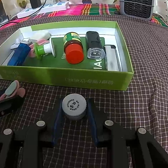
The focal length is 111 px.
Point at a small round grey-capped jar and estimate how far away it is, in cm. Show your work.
Position in the image: (74, 104)
Opposite edges: (74, 93), (74, 120)
Size in pixels = 120 - 93 = 27 px
Physical size: about 2.9 cm
Depth = focal length * physical size / size in pixels = 111 * 2.9 / 27 = 11.9 cm
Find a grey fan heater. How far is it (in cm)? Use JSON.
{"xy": [137, 0], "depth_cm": 24.0}
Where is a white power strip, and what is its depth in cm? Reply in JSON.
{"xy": [43, 8], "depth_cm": 41.1}
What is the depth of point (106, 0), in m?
0.416
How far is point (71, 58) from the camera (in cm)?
16.5
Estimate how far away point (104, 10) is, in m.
0.374
